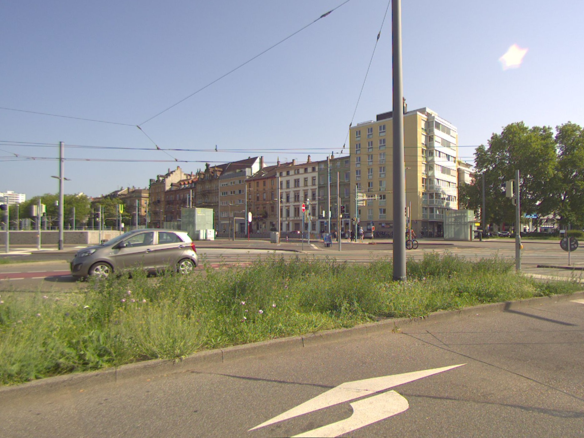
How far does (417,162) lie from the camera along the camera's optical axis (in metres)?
67.0

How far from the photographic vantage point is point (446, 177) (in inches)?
2883

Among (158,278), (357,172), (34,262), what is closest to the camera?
(158,278)

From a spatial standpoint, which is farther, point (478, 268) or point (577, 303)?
point (478, 268)

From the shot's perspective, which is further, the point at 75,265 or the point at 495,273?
the point at 75,265

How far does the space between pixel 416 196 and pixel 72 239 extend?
54172 millimetres

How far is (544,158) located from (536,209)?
16828 millimetres

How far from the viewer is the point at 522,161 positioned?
56.3 metres

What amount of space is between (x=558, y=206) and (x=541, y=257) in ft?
149

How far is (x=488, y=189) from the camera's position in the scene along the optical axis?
6238 cm

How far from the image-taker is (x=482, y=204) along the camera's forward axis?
61197 mm

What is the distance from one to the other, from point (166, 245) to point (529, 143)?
201ft

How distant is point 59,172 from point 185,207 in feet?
78.8

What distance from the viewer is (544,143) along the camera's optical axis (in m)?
54.7

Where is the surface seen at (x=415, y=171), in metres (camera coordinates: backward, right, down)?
(-66.29, 23.19, -8.68)

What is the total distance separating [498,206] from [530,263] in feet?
163

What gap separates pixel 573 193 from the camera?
5881 cm

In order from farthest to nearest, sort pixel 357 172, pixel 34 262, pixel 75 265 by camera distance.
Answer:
pixel 357 172, pixel 34 262, pixel 75 265

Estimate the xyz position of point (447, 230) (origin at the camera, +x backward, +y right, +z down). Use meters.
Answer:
(-50.49, 22.45, 1.66)

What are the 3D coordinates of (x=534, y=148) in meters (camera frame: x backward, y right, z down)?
(-54.65, 38.36, -10.75)

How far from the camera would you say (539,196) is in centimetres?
6720

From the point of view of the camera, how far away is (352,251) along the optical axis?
2210 cm

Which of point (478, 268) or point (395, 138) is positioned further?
point (478, 268)
